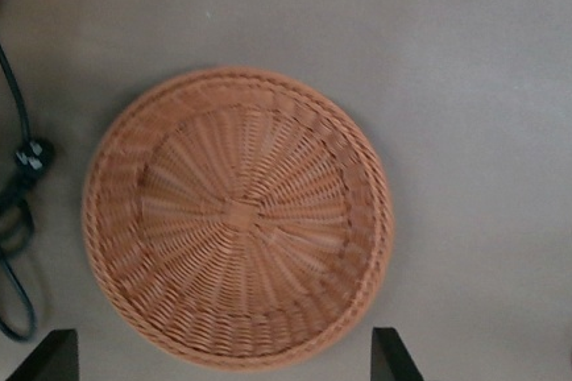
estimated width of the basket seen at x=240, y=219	29.1cm
